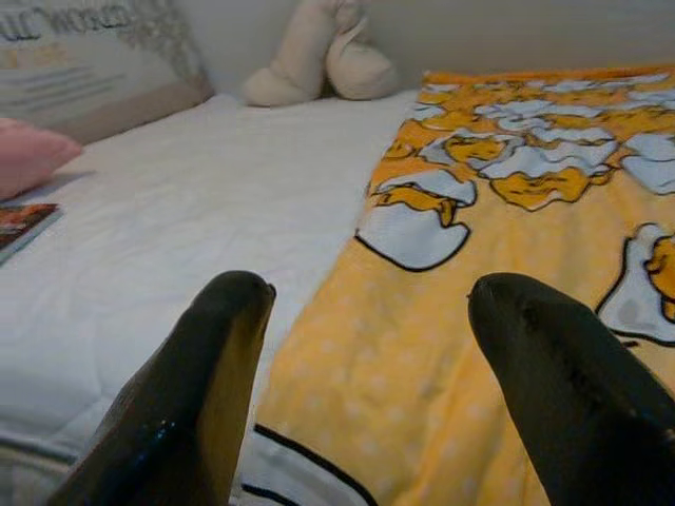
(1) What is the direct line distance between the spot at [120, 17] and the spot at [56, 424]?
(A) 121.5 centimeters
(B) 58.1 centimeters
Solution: (A)
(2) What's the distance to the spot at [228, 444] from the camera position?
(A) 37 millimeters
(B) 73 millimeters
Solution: (B)
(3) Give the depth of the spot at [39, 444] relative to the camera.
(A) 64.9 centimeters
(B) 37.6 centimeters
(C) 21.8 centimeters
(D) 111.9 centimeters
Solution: (B)
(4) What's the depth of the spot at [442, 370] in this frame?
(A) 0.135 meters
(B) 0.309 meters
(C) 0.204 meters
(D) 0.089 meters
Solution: (B)
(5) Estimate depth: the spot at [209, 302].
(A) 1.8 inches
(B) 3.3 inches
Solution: (B)
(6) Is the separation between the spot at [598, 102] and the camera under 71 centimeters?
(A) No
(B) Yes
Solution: (A)
